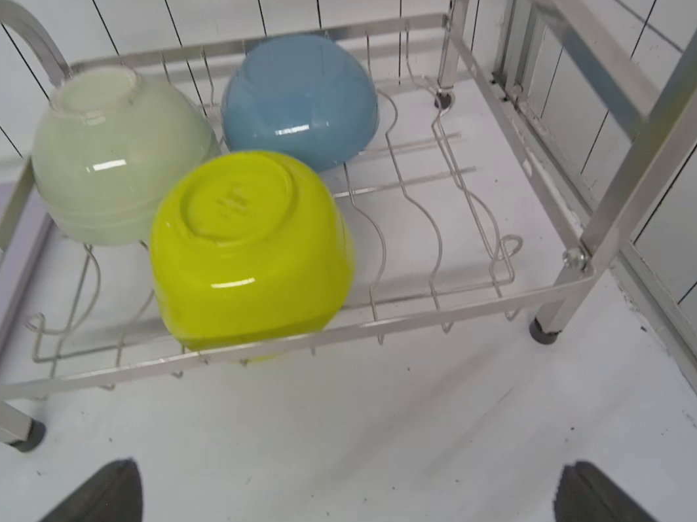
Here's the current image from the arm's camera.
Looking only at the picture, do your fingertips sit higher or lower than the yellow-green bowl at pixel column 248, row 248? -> In the picture, the fingertips appear lower than the yellow-green bowl at pixel column 248, row 248.
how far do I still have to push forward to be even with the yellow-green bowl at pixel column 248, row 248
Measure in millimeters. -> Roughly 108 mm ahead of the tips.
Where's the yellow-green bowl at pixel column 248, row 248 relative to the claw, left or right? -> I'd say left.
